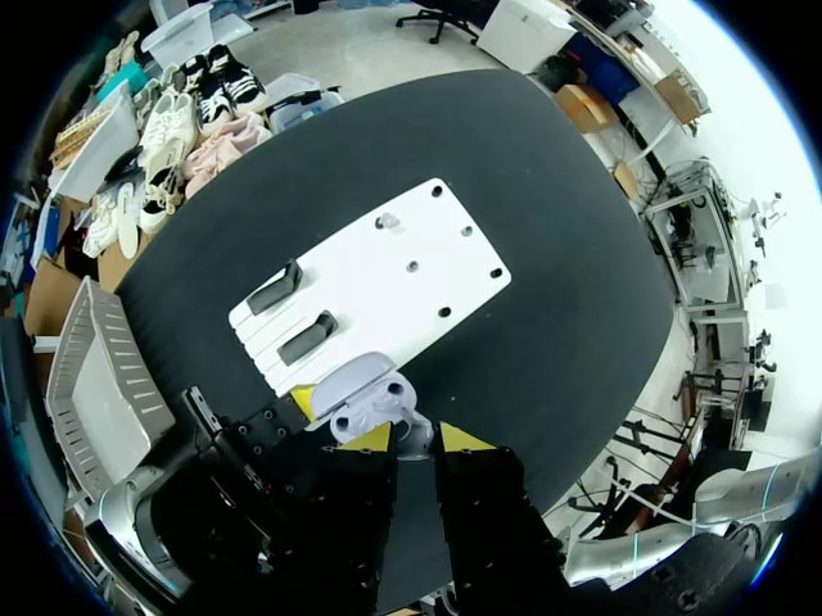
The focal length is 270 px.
The span of the white board from edge to edge is 6.2 inches.
